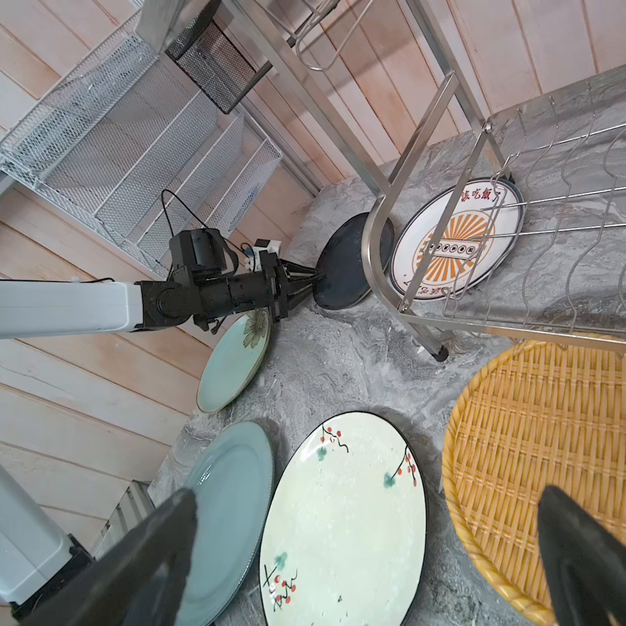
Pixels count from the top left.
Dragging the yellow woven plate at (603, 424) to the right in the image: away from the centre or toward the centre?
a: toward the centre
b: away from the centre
b

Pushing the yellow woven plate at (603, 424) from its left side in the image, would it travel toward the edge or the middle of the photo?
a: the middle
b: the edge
b

